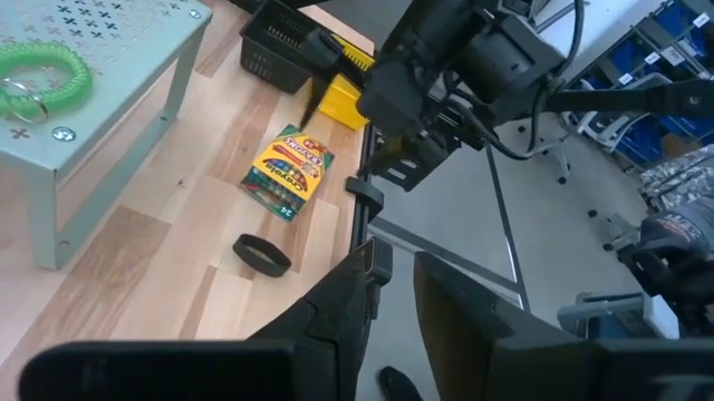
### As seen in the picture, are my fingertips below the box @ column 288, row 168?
Yes.

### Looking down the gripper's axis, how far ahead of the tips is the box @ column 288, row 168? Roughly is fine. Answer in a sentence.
Only counting the approach direction, the box @ column 288, row 168 is forward of the fingertip plane by 31 cm.

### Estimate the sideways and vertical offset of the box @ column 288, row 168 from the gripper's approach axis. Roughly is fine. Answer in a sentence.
Aligning the claw with the box @ column 288, row 168 in gripper coordinates takes 9 cm to the left and 5 cm down.

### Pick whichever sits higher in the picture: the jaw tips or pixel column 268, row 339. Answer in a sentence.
In the picture, the jaw tips appear higher than pixel column 268, row 339.

